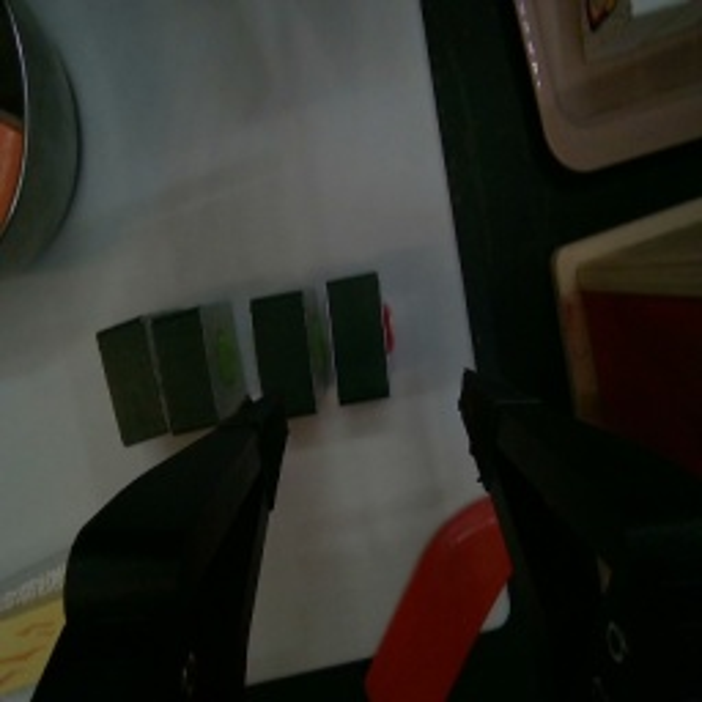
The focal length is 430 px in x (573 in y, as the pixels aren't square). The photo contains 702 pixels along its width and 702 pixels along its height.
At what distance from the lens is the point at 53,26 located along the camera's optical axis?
20.7cm

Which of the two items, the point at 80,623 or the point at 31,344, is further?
the point at 31,344

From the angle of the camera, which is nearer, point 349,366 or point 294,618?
point 349,366

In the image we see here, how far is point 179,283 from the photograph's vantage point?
210mm

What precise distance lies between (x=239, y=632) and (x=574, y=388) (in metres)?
0.17

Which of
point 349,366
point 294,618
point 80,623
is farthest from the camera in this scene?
point 294,618

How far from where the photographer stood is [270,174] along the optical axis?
204 mm

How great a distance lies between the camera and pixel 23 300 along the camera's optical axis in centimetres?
21.6

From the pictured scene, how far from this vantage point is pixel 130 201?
0.21m

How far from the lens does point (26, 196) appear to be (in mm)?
170

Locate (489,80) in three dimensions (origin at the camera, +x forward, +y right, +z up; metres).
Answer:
(0.195, 0.063, 0.093)

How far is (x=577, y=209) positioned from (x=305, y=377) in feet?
0.45

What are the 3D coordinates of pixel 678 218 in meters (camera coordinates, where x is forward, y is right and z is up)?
(0.191, 0.147, 0.045)

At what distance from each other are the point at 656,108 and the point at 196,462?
21.7cm

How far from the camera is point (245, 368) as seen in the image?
0.21m

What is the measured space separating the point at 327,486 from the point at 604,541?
14.9 centimetres

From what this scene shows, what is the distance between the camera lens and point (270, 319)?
0.17 m

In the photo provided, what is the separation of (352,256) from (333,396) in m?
0.05

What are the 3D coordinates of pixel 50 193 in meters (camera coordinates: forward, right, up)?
(0.185, -0.130, 0.052)

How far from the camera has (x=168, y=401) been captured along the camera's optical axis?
0.18m

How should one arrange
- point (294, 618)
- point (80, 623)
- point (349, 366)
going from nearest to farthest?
point (80, 623) → point (349, 366) → point (294, 618)

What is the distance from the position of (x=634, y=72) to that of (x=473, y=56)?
0.07m
